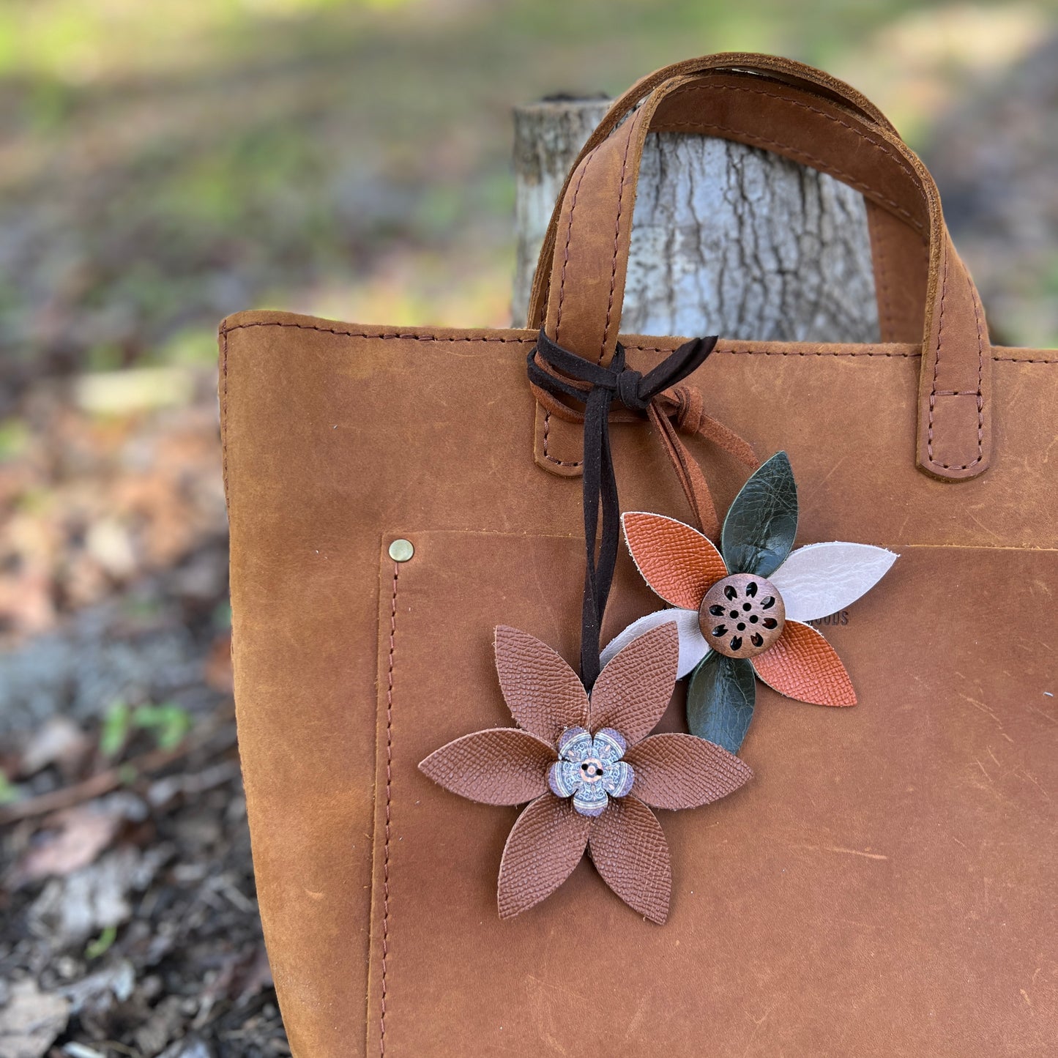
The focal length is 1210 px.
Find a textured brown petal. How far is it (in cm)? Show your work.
Location: (493, 766)
Endpoints: (419, 767), (554, 761)
Size in pixels = sqrt((554 - 419)^2 + (767 - 761)^2) = 135 px
True size: about 4.0 cm
Depth = focal length * true size / size in pixels = 1210 * 4.0 / 135 = 35.9 cm
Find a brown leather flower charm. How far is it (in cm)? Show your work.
Location: (587, 769)
Endpoints: (537, 639), (651, 918)
Size in pixels = sqrt((651 - 537)^2 + (918 - 639)^2) = 301 px
True size: about 9.0 cm
Depth = focal length * true size / size in pixels = 1210 * 9.0 / 301 = 36.2 cm
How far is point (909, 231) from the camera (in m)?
0.489
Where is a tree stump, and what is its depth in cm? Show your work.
Location: (712, 236)
Endpoints: (515, 163), (874, 293)
Size in pixels = sqrt((874 - 515)^2 + (293 - 163)^2) = 382 px
True size: about 16.1 cm
Depth = focal length * true size / size in pixels = 1210 * 16.1 / 382 = 51.0 cm
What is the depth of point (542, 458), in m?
0.381
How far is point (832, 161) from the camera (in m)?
0.477
